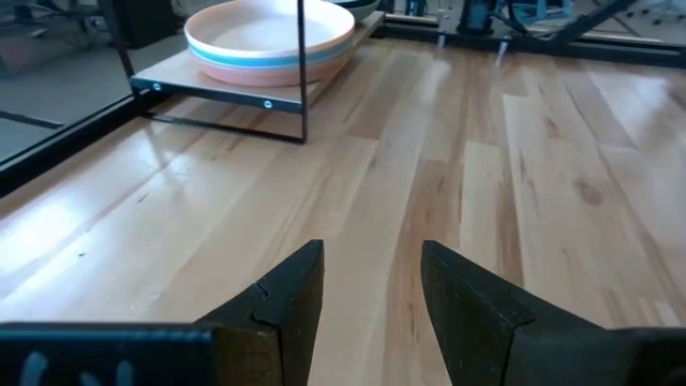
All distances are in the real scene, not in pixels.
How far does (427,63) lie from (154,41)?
3.790 meters

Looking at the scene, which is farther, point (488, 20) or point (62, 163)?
point (488, 20)

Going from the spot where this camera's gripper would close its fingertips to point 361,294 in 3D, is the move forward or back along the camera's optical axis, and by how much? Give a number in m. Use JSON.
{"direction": "forward", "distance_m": 0.116}

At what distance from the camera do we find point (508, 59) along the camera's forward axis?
1.936 feet

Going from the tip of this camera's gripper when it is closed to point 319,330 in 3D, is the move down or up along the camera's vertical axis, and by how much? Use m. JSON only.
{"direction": "down", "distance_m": 0.061}

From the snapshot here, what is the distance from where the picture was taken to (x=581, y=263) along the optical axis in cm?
24.7

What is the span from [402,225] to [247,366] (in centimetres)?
23.8

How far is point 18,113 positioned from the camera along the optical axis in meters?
2.313

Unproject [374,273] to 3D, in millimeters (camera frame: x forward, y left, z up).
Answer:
(237, -20, -53)

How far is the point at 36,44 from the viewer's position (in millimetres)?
3156

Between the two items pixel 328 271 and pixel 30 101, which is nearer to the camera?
pixel 328 271

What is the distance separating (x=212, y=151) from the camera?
0.348m

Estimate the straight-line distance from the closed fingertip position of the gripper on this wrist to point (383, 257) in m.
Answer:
0.142

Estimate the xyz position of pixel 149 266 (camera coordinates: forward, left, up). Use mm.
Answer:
(237, 135, -49)

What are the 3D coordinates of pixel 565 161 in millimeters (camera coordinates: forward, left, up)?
(348, -222, 35)

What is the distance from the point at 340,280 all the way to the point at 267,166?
14.8cm

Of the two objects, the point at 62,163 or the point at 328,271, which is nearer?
the point at 328,271

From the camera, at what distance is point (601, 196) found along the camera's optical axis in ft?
1.005

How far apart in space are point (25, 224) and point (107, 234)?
0.226ft

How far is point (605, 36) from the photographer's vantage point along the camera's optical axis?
62.5 centimetres

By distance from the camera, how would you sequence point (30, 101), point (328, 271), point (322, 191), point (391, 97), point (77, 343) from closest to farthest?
point (77, 343), point (328, 271), point (322, 191), point (391, 97), point (30, 101)

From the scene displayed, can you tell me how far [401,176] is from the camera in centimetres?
32.3

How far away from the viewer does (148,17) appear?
3.344 meters

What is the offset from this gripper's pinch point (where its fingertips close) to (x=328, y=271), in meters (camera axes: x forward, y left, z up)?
(0.129, 0.022, -0.033)

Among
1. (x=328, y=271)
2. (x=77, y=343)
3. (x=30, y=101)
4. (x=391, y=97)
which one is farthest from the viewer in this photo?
(x=30, y=101)

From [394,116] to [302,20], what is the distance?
6.60 inches

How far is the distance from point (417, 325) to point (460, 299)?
14.3 cm
